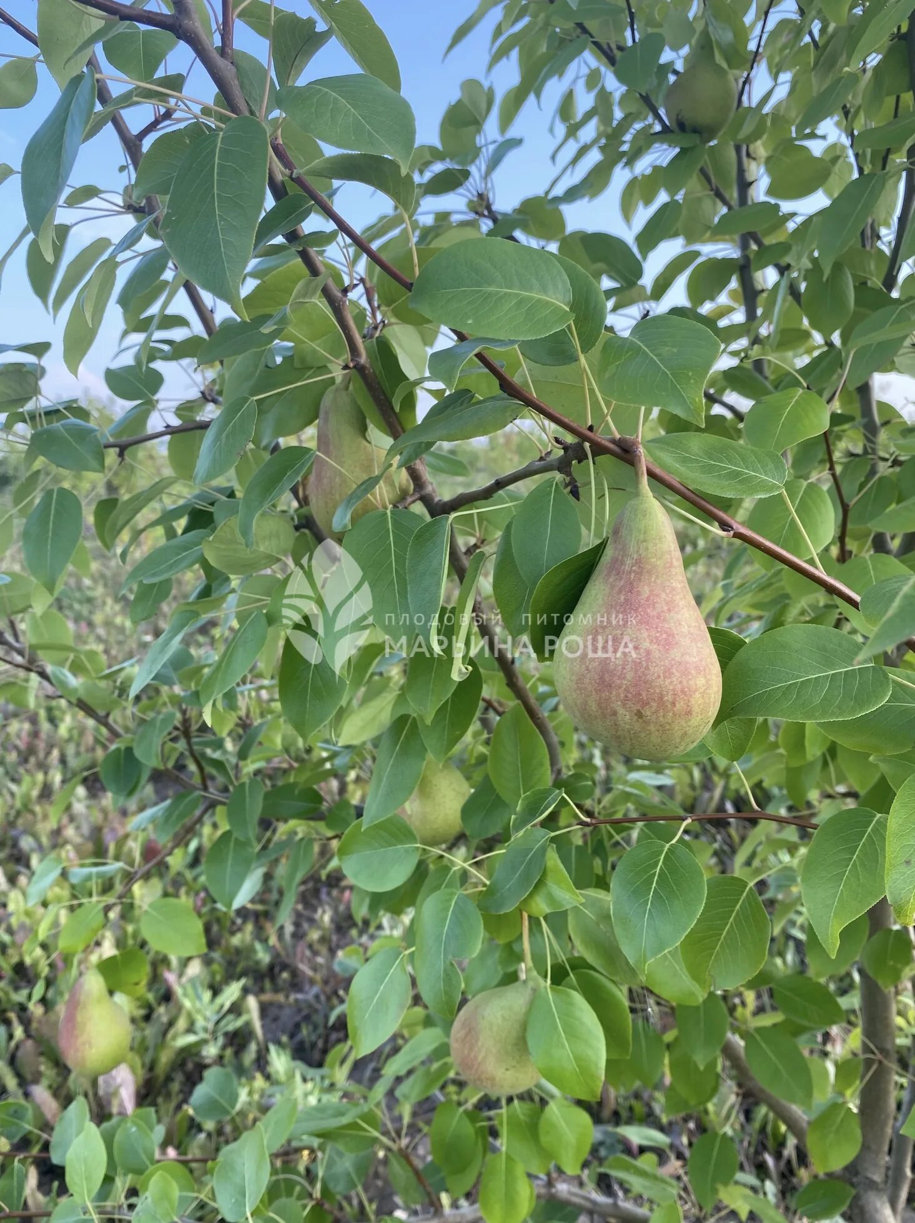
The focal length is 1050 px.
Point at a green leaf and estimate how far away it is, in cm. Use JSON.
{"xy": [219, 208], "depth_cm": 39.9}
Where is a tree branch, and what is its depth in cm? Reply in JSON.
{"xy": [579, 428], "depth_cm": 44.5}
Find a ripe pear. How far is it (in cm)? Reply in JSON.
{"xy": [639, 643], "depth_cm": 43.5}
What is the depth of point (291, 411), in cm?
63.1
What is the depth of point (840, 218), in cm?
60.8
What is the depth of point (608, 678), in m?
0.437
